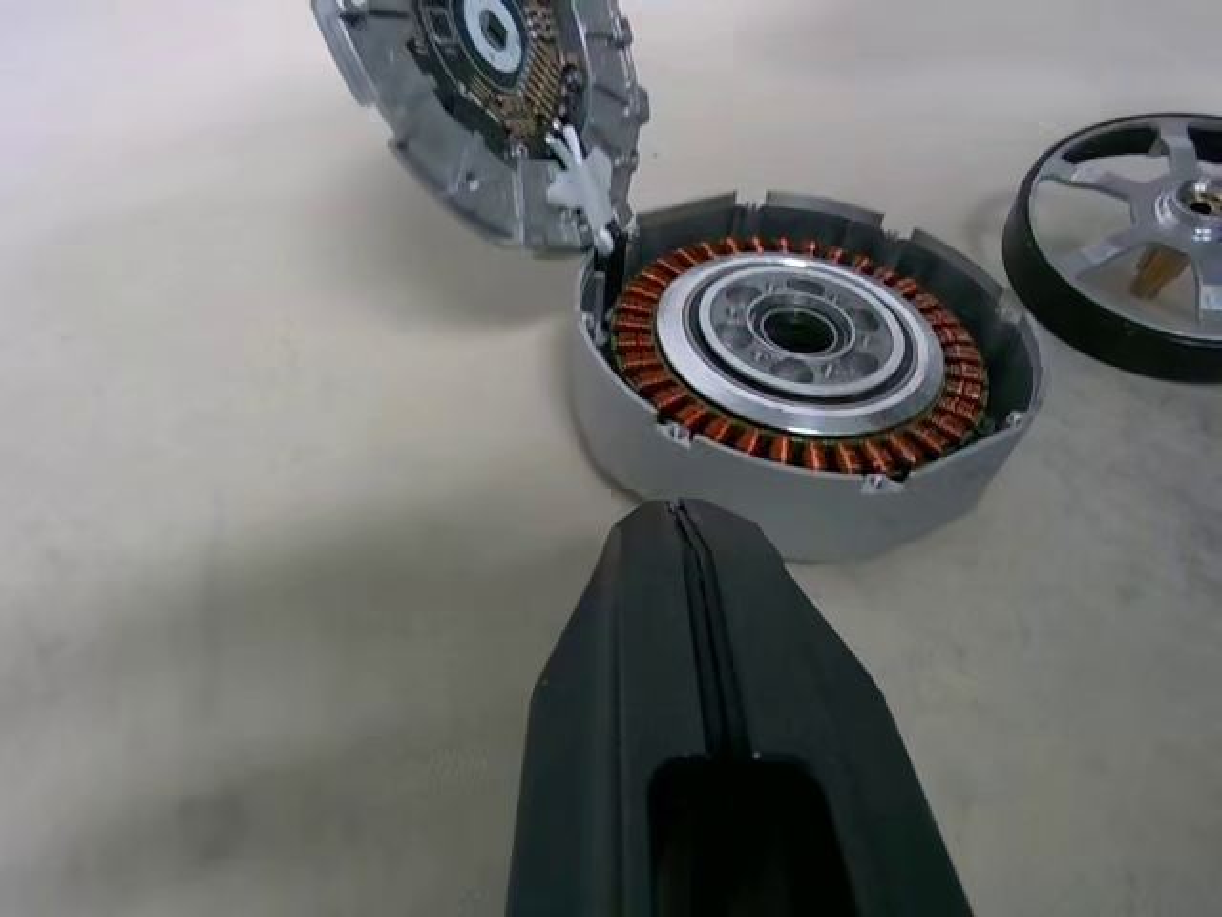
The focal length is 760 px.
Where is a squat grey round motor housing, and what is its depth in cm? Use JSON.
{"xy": [821, 514], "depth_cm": 12.7}
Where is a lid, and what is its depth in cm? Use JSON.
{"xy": [510, 100], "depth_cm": 15.1}
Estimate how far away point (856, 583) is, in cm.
14.2
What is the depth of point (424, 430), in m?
0.163
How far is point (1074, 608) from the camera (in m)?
0.141
